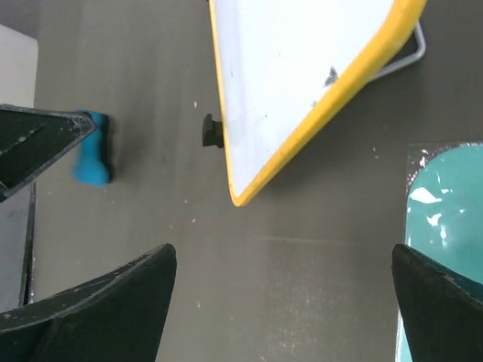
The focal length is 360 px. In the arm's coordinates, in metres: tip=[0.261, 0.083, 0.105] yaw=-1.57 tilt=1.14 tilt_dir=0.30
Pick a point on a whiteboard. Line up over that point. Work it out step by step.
Whiteboard: pixel (288, 38)
Going straight down, the gripper lands at: (366, 256)
Offset right in the picture ~ 0.010 m, after correcting for the viewing angle (in raw pixels, the point is left of the landing spot)
Offset up in the picture ~ 0.086 m
Picture right, in the arm's axes = (cos(yaw), sin(yaw)) = (cos(-1.57), sin(-1.57)) = (0.001, -1.000)
Picture up, in the arm's axes = (-sin(yaw), cos(yaw)) = (1.000, 0.001)
Move = offset right * picture right + offset up * picture up = 0.010 * (0.001, -1.000) + 0.086 * (1.000, 0.001) = (0.086, -0.010) m
New position = tip + move = (0.261, 0.083) + (0.086, -0.010) = (0.347, 0.073) m
Distance to move = sqrt(0.086**2 + (-0.010)**2) = 0.087 m
Lined up already (within 0.02 m)? 0.087 >= 0.02, so no
